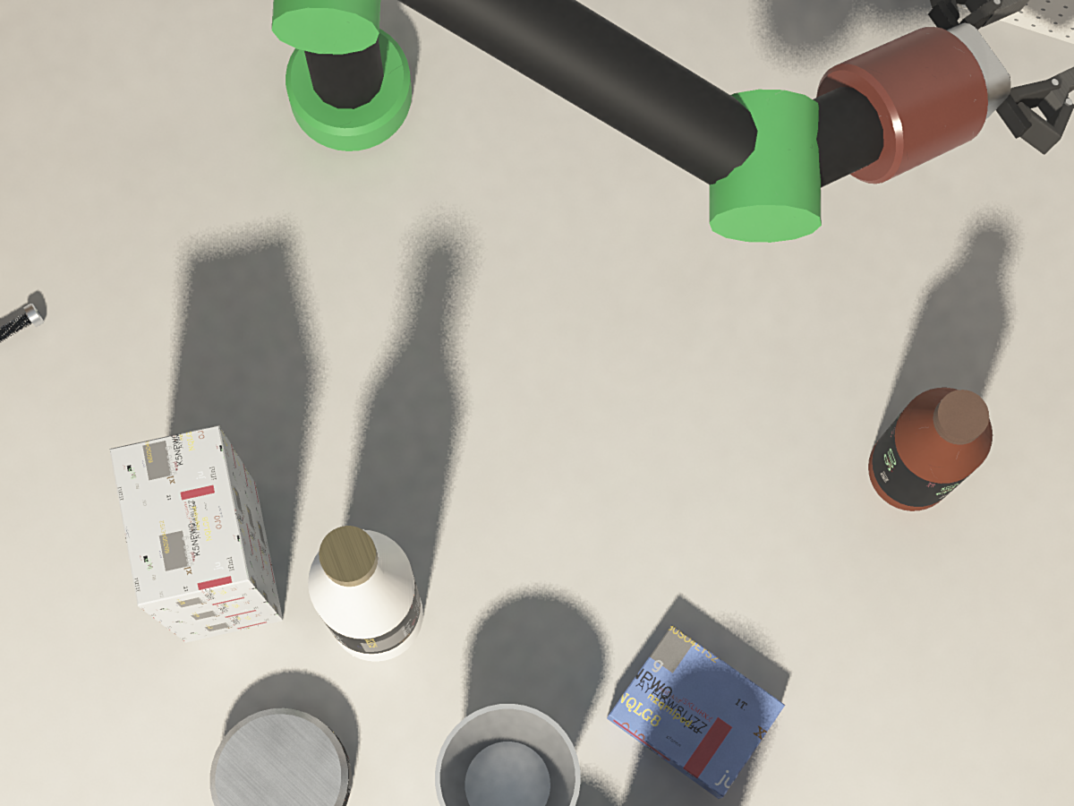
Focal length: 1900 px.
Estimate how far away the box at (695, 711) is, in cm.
117.6
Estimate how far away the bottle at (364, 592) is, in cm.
105.1
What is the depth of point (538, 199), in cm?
129.6
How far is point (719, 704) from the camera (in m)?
1.19
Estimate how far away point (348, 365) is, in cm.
126.5
